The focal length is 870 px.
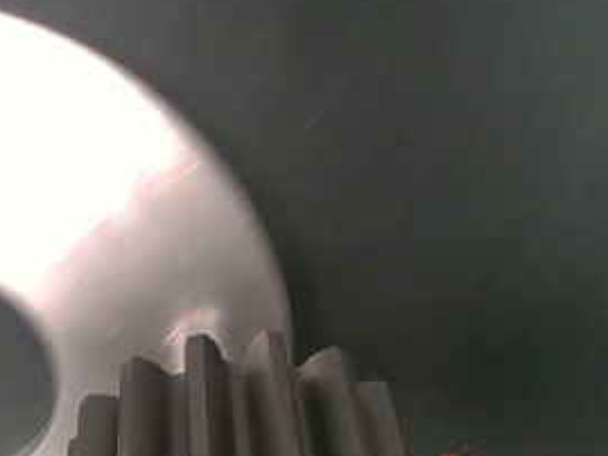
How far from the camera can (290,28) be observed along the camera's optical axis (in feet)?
0.49

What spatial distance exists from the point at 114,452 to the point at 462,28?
9.9 centimetres

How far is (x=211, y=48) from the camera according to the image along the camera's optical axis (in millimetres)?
149

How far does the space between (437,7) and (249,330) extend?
6.5cm

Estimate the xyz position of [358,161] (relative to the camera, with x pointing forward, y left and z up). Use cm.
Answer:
(16.1, -0.9, 1.2)

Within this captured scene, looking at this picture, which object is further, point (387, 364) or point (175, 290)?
point (387, 364)

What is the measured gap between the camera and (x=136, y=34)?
0.15 m

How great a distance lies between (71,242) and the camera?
148mm

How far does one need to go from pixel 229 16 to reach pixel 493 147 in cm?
5.4

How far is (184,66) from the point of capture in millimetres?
149

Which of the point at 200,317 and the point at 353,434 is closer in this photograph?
the point at 353,434

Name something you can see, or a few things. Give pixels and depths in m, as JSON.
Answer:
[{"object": "plate", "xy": [5, 116], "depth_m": 0.139}]

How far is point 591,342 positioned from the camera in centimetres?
18.3

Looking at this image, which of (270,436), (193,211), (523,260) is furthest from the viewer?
(523,260)

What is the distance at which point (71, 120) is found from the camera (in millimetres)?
141

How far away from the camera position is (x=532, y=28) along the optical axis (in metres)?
0.16

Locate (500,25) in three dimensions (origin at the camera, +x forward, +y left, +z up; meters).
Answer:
(0.156, -0.033, 0.035)

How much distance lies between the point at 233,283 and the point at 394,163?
3.6 cm
